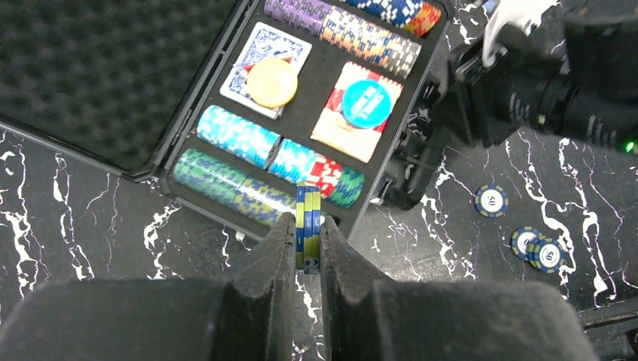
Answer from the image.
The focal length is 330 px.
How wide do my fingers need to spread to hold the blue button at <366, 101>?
4.9 cm
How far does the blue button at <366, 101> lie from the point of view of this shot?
32.0 cm
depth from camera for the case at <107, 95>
30.4 cm
